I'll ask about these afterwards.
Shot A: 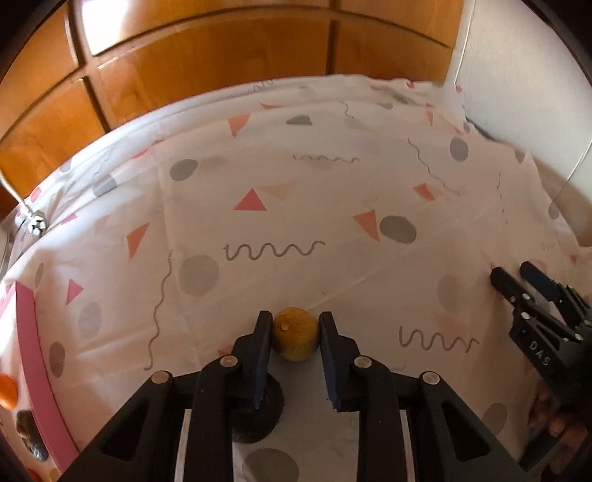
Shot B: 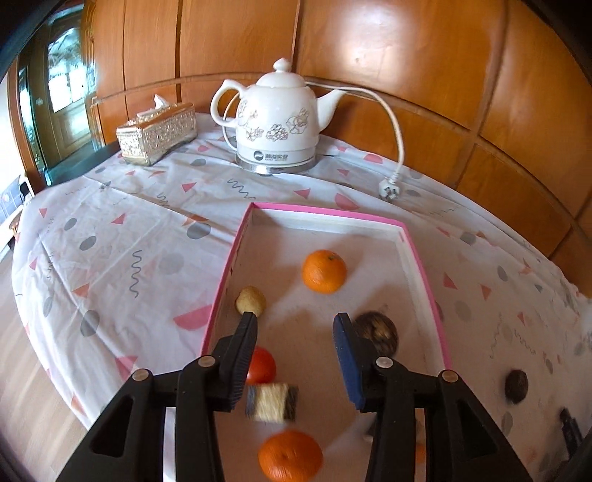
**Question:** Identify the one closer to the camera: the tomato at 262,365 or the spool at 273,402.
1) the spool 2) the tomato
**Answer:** 1

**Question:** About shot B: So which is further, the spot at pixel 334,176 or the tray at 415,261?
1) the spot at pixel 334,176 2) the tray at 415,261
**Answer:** 1

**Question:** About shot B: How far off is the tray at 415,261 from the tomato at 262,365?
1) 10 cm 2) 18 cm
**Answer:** 2

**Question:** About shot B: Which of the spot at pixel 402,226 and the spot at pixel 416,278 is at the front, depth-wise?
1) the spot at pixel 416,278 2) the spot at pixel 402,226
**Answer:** 1

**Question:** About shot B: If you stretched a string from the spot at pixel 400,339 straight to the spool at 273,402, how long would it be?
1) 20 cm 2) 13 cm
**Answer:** 2

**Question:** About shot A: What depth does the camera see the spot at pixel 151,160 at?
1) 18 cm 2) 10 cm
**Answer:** 1

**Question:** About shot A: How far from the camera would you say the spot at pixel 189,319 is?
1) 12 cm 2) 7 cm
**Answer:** 1

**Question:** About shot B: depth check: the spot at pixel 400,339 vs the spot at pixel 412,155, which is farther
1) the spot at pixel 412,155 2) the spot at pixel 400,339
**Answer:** 1

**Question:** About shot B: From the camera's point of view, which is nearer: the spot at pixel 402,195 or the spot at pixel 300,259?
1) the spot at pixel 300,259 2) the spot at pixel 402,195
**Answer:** 1

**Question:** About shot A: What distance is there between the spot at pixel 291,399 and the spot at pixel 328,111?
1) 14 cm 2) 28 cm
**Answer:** 2

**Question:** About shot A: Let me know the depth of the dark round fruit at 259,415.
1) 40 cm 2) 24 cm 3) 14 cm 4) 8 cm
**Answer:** 4

